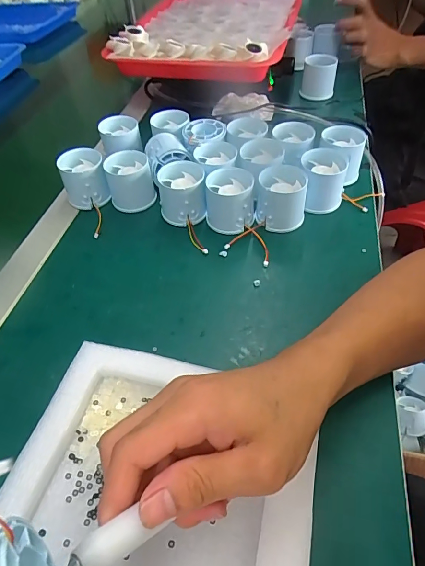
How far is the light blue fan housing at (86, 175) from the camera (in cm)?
45.8
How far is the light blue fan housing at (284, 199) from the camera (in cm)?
41.3
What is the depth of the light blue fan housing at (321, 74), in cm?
61.8
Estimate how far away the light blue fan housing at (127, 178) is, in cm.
45.1
